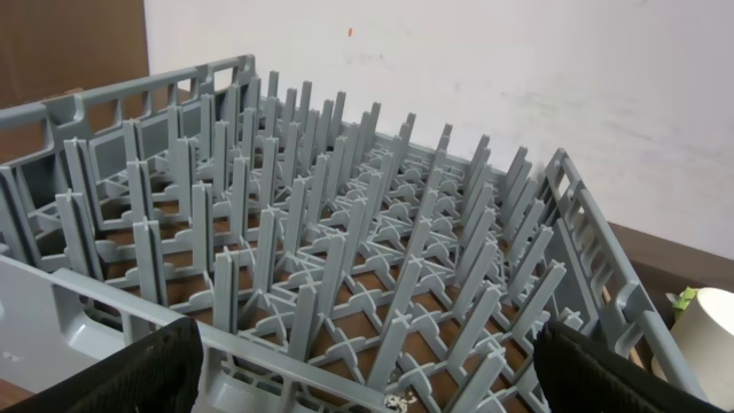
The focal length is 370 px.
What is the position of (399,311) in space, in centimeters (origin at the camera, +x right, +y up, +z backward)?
(2.1, -7.4, -26.6)

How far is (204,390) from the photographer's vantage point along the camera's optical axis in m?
0.174

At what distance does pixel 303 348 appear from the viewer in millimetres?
229

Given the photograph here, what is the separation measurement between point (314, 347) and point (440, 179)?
1.113ft

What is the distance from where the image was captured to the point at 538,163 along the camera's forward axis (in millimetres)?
572

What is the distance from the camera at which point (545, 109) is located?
537mm

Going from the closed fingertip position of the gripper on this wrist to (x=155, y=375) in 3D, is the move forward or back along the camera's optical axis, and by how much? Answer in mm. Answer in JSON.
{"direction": "back", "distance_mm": 20}

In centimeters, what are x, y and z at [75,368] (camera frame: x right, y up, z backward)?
(-15.5, -8.5, -19.4)

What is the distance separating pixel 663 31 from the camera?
46.7 cm

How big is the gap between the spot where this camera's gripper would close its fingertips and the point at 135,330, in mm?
131

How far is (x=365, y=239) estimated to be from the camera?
1.249 ft

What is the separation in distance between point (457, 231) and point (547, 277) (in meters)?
0.165

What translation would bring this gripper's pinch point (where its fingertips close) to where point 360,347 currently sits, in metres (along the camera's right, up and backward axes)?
(-0.006, -0.068, -0.175)

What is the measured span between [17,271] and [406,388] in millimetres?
231

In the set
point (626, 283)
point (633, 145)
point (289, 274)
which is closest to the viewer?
point (626, 283)

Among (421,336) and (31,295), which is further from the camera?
(421,336)

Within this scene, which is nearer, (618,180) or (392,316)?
(392,316)

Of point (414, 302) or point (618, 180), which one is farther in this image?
point (618, 180)

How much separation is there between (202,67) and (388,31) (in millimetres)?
260

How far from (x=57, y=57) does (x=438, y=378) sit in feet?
2.037

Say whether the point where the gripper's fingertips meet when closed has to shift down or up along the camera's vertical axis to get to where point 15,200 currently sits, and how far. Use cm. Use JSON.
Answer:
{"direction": "up", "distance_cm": 3.8}

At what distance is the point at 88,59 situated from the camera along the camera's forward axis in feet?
1.782

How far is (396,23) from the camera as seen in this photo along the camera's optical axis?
532 mm

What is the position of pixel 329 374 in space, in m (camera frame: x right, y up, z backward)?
(-0.017, -0.069, -0.154)

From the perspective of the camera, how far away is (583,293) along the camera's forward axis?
0.318 metres

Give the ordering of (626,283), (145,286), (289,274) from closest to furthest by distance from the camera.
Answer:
(145,286)
(626,283)
(289,274)

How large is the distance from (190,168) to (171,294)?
0.110 meters
